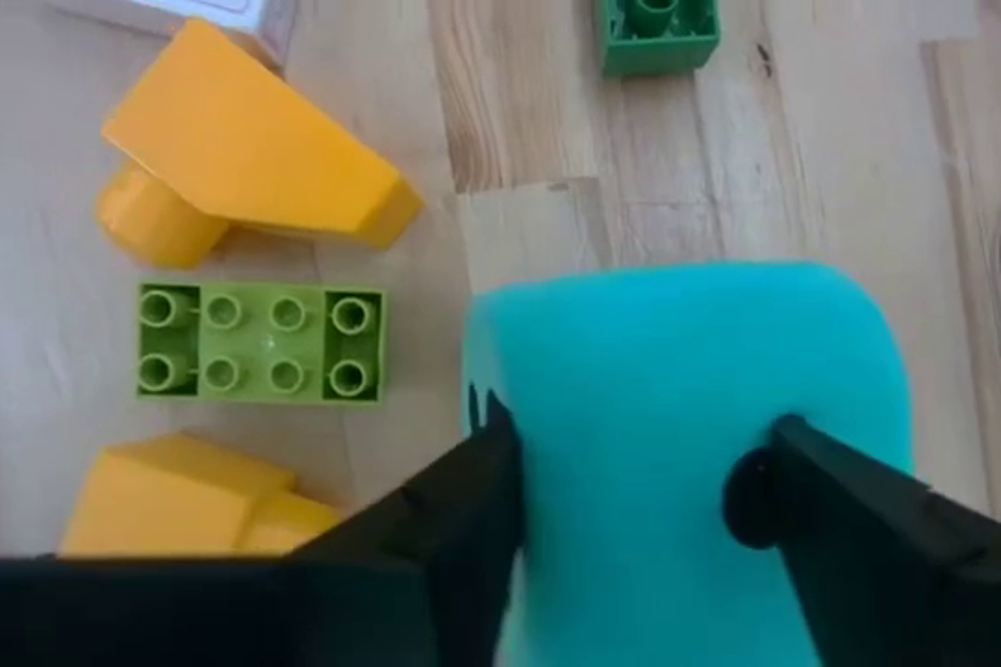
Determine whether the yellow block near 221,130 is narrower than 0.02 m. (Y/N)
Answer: N
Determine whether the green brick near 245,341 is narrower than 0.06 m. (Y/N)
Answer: Y
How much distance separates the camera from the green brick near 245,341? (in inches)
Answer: 6.2
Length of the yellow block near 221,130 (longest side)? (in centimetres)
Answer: 6.3
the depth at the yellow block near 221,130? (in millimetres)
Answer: 146
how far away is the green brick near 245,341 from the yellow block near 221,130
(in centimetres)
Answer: 5.3
